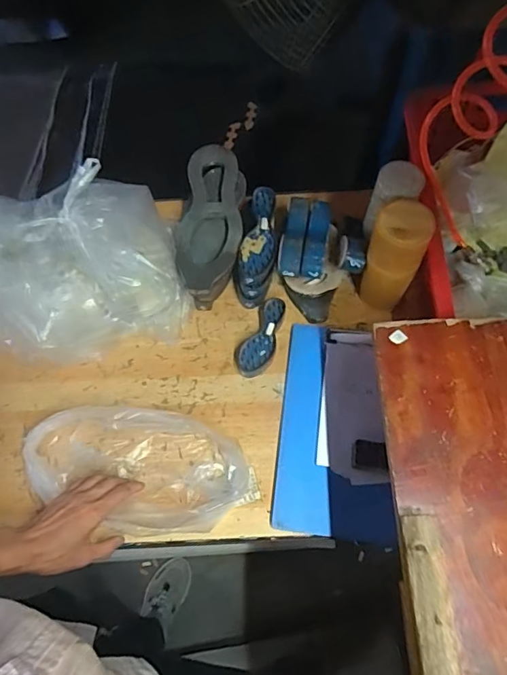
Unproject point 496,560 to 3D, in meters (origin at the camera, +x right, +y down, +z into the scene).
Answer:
(0.232, 0.213, 0.448)

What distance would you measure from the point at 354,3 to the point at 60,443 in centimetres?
85.3

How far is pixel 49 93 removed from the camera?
1.712 m

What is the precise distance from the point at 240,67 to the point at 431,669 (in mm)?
1773

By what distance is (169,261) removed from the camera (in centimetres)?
76.9

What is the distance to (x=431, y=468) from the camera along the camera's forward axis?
19.02 inches

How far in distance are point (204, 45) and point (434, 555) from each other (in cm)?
174.5

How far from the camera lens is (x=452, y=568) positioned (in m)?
0.445

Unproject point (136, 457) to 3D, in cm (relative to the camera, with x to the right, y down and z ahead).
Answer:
(-17.5, 18.1, 70.7)

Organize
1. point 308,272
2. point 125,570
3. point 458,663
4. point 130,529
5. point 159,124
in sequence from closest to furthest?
point 458,663 < point 130,529 < point 308,272 < point 125,570 < point 159,124

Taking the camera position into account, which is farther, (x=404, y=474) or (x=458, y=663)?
(x=404, y=474)

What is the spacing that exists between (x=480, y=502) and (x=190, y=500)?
15.14 inches

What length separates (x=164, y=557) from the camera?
128.8 centimetres

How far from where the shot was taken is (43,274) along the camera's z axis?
724 millimetres

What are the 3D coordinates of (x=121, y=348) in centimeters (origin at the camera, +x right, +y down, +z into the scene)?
(-21.8, 1.9, 77.5)

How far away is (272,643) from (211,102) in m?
1.741

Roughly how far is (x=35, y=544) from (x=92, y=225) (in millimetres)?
415

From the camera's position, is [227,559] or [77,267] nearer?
[77,267]

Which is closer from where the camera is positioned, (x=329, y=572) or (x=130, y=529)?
(x=130, y=529)

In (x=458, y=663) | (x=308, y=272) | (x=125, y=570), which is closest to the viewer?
(x=458, y=663)

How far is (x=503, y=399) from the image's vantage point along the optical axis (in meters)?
0.513

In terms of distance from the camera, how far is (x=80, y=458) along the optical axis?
2.341 feet

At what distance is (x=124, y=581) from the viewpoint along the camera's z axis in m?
1.262
